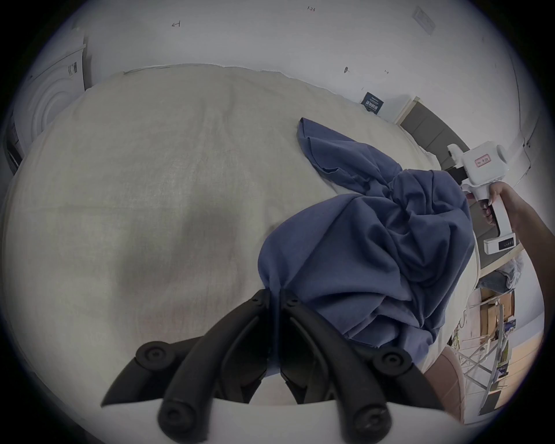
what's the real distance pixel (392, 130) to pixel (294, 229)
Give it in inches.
36.4 inches

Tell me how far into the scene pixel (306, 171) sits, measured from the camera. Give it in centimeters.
Estimated at 20.2 centimeters.

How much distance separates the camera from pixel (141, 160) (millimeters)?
The camera is 137 millimeters from pixel (141, 160).

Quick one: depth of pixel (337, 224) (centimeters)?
The depth is 15.3 centimeters.

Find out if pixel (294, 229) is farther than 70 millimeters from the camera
Yes.

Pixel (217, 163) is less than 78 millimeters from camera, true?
No.

